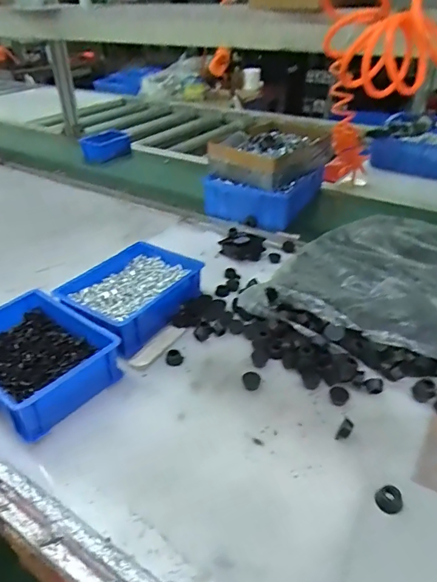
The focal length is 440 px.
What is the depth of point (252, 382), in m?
0.560
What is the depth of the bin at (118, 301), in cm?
69.9
